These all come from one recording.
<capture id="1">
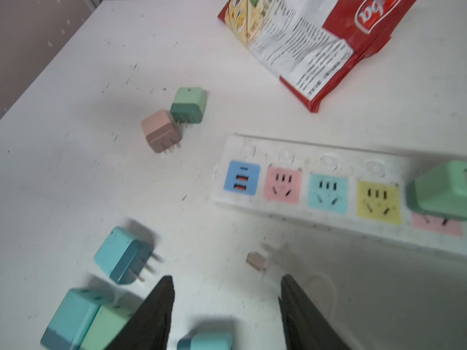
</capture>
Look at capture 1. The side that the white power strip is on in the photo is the right.
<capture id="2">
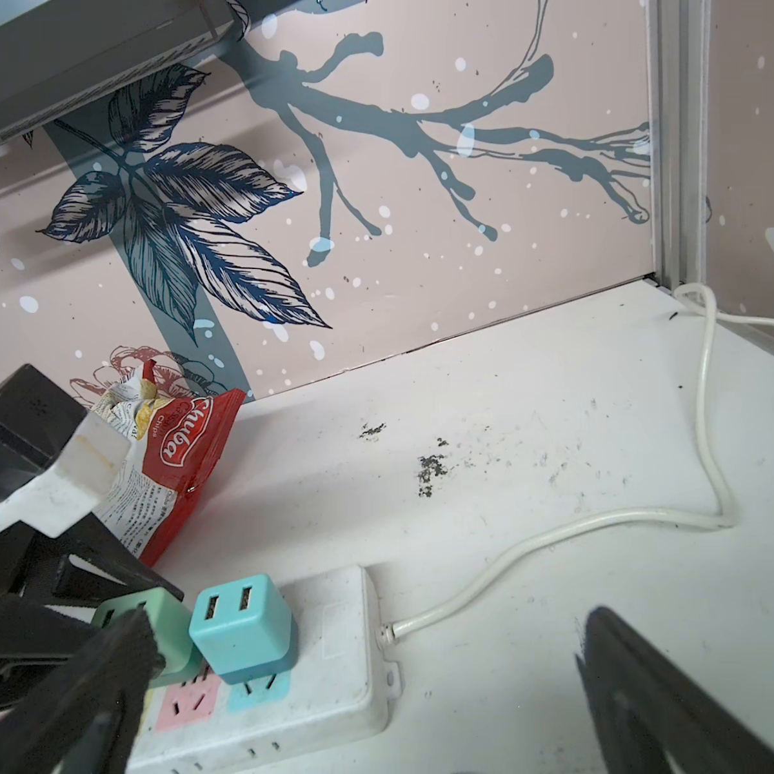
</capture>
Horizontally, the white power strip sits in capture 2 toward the left.
